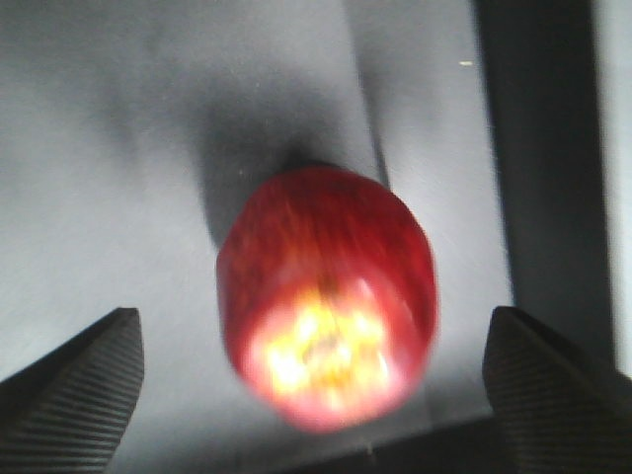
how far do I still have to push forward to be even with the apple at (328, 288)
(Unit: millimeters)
Roughly 13 millimeters ahead of the tips.

